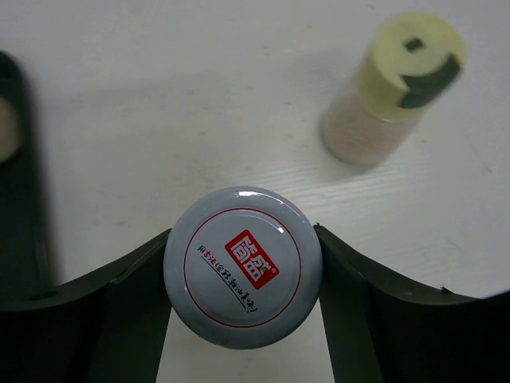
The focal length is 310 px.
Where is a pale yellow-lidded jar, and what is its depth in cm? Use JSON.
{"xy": [417, 55], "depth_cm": 15.5}
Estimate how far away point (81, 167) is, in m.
0.26
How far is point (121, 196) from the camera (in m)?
0.26
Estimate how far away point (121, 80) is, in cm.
27.6
